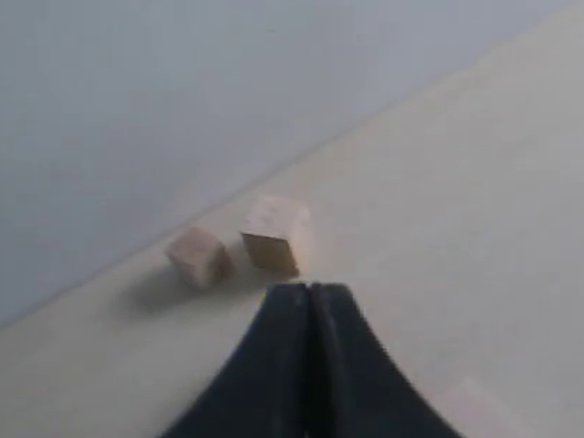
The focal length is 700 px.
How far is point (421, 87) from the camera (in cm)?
83.6
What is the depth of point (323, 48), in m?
0.725
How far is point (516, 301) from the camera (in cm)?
59.8
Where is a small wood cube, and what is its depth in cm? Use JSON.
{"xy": [277, 234], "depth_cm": 64.1}
